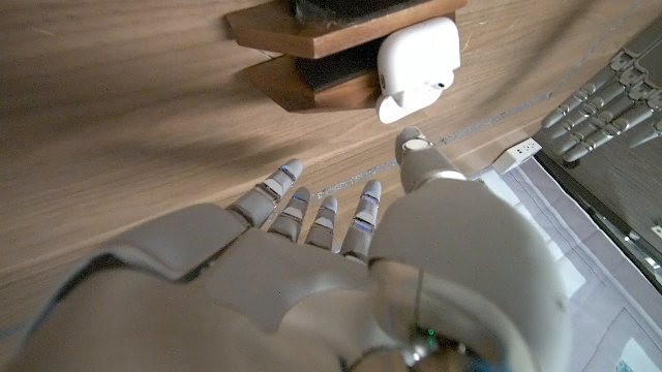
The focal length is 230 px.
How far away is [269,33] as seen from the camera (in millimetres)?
133

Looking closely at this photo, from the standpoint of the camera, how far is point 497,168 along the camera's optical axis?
810mm

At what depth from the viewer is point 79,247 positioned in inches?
7.97

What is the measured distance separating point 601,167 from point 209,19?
7.469 feet

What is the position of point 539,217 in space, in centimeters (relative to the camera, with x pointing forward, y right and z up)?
(78.1, 69.5, -7.3)

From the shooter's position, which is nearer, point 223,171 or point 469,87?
point 223,171

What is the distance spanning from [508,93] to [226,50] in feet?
1.59

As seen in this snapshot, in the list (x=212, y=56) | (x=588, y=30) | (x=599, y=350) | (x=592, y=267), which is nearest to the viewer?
(x=212, y=56)

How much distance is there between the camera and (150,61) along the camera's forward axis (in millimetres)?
132

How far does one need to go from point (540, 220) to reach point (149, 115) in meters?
1.04

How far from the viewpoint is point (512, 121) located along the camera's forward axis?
57.6 centimetres

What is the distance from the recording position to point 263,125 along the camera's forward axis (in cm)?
20.5

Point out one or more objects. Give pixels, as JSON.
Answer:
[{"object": "case", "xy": [419, 64]}]

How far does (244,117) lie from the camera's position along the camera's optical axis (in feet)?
0.62

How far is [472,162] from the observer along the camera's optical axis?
67.7 centimetres

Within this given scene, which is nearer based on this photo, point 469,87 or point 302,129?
point 302,129

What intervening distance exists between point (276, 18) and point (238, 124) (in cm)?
8.4

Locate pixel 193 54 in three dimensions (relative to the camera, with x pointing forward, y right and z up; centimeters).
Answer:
(14.0, -8.6, 7.9)
